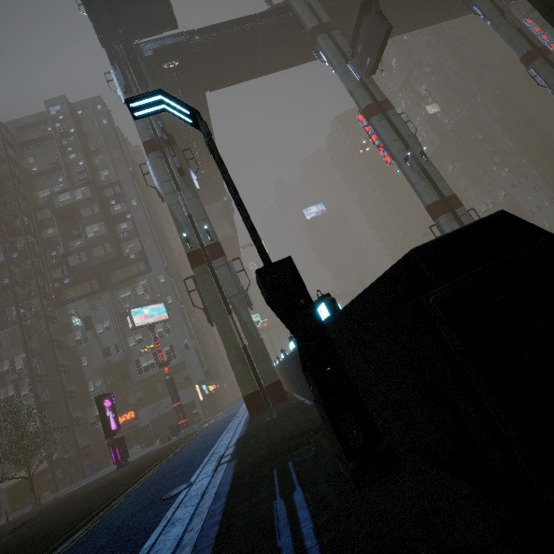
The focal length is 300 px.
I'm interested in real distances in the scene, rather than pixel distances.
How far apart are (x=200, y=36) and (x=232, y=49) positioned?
2979 mm

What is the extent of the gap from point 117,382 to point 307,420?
36.0m

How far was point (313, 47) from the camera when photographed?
31.3 metres

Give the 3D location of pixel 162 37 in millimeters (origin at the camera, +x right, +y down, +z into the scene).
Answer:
(-9680, -20044, 25554)

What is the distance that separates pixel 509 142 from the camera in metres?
56.4

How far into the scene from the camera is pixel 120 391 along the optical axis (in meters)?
36.1

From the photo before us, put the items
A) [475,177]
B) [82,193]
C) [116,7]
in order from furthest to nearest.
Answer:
[475,177], [82,193], [116,7]

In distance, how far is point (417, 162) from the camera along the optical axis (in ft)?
69.9

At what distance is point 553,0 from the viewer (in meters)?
11.0

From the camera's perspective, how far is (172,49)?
25.9 metres

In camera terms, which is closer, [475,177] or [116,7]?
[116,7]

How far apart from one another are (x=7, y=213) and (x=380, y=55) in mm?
47445

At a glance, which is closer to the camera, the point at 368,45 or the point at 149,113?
the point at 149,113

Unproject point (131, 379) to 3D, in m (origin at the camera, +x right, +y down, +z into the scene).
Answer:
(-18.06, 12.81, 36.62)

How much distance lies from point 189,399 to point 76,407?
12.3 m

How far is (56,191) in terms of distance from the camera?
41.2 m

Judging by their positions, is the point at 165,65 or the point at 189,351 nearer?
the point at 165,65

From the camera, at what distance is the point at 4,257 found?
35.1m

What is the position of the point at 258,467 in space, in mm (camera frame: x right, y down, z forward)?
(-391, 3967, 6108)

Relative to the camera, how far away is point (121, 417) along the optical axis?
32409mm

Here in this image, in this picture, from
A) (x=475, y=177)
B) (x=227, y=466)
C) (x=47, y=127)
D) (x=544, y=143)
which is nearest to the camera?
(x=227, y=466)

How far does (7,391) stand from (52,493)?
12230 millimetres

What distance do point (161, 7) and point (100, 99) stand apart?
3134 cm
